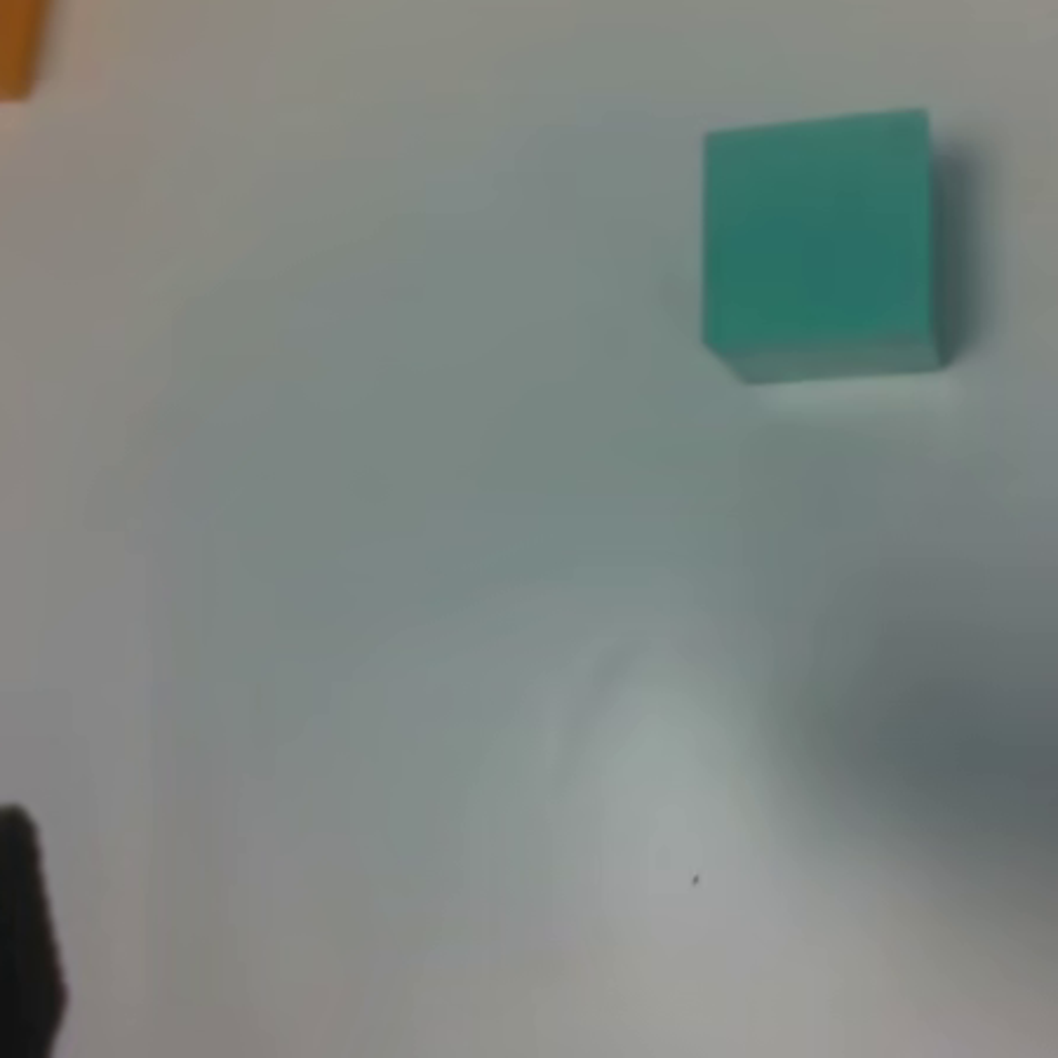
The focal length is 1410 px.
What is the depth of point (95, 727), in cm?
34.4
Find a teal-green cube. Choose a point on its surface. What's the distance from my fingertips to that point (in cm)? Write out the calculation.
Where the fingertips would meet: at (626, 866), depth ≈ 12.0 cm
Teal-green cube: at (819, 205), depth ≈ 26.7 cm
Ahead = object depth - fingertip depth = 26.7 - 12.0 = 14.7 cm
Right of the fingertips ≈ 4.2 cm
Down from the fingertips ≈ -8.7 cm
Total distance = √(ahead² + right² + down²) = √(14.7² + 4.2² + (-8.7)²) = 17.6 cm
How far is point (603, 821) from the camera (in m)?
0.303
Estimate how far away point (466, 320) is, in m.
0.334
